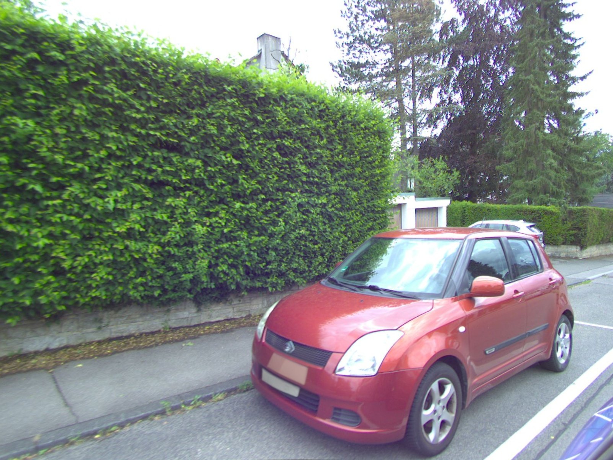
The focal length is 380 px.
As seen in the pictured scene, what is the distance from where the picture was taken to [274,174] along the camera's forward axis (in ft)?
17.8

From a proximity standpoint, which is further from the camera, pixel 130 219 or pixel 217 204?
pixel 217 204

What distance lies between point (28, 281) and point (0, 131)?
1.37 metres

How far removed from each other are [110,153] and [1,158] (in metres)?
0.98

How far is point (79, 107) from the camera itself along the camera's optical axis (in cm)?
369

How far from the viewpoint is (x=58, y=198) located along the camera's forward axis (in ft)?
12.4

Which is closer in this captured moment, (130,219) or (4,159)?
(4,159)

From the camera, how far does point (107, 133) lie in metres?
3.88

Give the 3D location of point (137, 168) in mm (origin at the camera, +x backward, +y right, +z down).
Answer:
(-4266, -1912, -672)

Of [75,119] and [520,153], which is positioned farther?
[520,153]

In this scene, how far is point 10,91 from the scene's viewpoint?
3400mm

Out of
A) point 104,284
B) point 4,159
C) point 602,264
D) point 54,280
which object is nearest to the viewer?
point 4,159

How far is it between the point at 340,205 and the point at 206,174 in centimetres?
249

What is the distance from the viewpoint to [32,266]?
370 cm

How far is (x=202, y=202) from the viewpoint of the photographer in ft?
15.4

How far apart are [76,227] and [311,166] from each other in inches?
131

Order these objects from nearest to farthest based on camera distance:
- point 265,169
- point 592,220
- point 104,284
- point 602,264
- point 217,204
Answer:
1. point 104,284
2. point 217,204
3. point 265,169
4. point 602,264
5. point 592,220

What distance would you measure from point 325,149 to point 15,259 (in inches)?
165

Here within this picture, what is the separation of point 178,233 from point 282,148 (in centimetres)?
191

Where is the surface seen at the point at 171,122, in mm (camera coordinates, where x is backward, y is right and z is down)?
(-4432, -1593, -1216)

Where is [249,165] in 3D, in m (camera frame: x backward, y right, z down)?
(-5.11, -0.77, -0.83)

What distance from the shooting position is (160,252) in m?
4.48

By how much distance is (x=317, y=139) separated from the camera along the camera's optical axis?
6010 millimetres
